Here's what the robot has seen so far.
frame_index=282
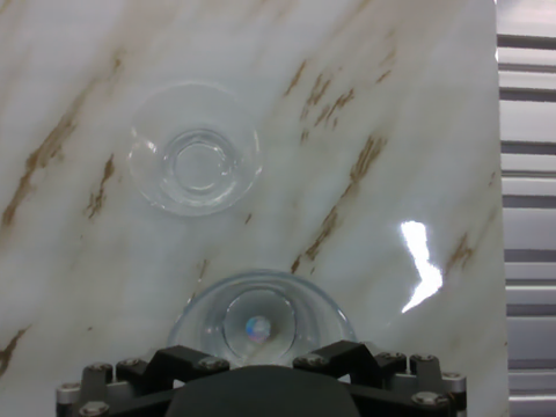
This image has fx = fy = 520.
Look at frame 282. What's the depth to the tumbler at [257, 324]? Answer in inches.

14 inches

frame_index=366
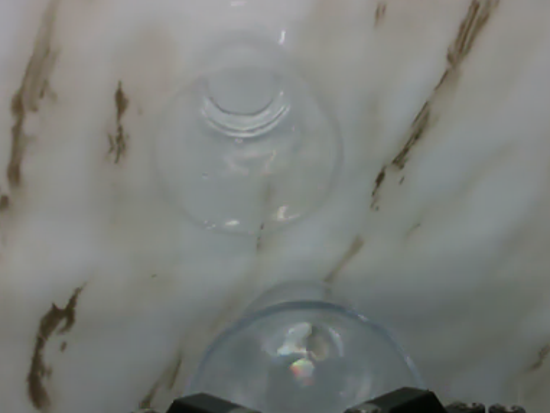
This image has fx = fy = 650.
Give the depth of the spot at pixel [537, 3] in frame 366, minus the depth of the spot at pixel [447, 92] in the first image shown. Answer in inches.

-2 inches

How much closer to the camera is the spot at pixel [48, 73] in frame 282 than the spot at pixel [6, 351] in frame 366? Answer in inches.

2 inches

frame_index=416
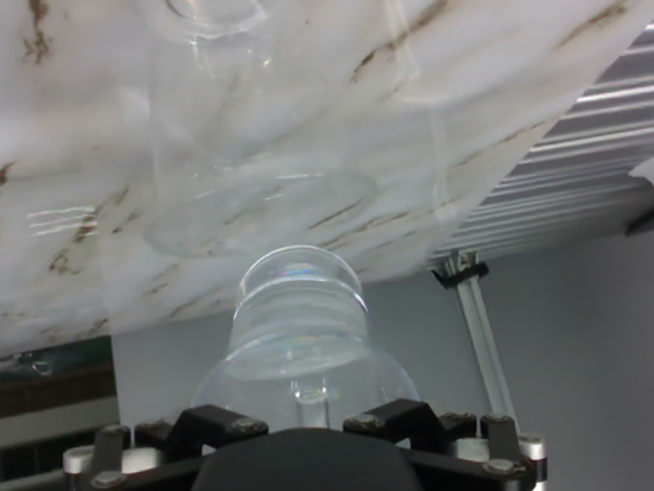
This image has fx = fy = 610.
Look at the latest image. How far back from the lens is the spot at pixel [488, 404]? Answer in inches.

35 inches

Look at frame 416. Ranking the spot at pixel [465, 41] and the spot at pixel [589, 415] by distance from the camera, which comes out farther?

the spot at pixel [589, 415]

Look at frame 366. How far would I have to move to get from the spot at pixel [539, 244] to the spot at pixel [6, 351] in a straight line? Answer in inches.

13 inches

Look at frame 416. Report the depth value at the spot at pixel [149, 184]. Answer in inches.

15 inches

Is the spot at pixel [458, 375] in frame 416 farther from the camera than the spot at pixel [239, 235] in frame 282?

yes

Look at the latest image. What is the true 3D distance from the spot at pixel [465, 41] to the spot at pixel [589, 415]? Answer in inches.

31 inches

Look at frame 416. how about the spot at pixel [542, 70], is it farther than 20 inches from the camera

no

